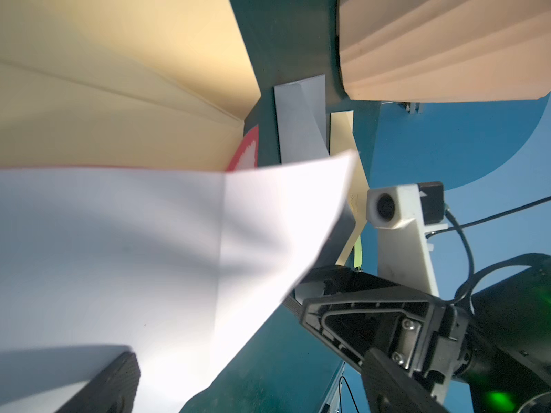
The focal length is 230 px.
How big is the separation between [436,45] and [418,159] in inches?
18.36

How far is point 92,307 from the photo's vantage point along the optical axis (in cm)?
6.8

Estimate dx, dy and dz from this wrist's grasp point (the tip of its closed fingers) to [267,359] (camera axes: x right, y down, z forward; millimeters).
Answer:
(3, 78, 117)

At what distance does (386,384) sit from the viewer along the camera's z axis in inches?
3.06

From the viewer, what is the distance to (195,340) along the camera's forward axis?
0.11m

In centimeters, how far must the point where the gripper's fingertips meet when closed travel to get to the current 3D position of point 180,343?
3.7

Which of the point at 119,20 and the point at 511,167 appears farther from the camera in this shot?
the point at 511,167

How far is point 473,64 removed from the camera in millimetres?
225

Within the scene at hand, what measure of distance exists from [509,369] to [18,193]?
0.29 m

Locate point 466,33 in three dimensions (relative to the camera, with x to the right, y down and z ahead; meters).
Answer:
(0.149, -0.128, 0.210)

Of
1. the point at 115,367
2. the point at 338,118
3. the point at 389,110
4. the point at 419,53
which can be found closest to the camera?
the point at 115,367

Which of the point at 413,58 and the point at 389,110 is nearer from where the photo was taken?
the point at 413,58

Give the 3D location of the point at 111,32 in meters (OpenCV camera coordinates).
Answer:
(-0.050, -0.049, 0.067)

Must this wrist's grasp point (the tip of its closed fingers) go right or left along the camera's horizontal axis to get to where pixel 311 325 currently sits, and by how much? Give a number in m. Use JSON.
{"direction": "right", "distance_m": 0.033}

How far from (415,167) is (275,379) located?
59.5 cm

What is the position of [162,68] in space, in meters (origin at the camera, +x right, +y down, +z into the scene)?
(-0.042, -0.047, 0.084)

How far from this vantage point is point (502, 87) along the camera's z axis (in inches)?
9.34

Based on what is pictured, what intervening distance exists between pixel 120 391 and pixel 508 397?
0.26m

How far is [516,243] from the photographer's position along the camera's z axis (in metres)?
0.55

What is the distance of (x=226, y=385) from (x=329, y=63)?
0.939 ft

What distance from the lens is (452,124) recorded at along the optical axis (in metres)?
0.61

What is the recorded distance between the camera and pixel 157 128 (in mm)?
84

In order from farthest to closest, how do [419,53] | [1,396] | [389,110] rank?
[389,110] → [419,53] → [1,396]

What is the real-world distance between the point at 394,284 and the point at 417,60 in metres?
0.20

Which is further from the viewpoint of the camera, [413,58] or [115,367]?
[413,58]

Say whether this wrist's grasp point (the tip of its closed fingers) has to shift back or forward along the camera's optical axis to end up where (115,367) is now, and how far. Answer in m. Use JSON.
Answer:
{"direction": "back", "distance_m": 0.019}

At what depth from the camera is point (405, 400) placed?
0.07 meters
